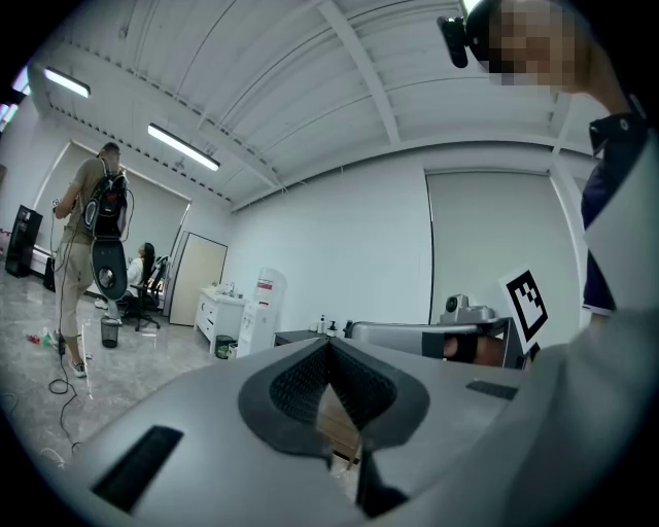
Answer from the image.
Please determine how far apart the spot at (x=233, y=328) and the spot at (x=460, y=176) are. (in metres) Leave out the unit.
3.56

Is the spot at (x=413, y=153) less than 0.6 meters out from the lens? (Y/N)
N

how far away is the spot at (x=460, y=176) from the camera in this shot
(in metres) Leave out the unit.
1.25

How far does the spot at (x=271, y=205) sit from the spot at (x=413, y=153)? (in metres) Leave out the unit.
2.46

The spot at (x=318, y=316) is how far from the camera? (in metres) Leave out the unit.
1.55

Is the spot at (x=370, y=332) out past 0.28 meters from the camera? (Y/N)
N

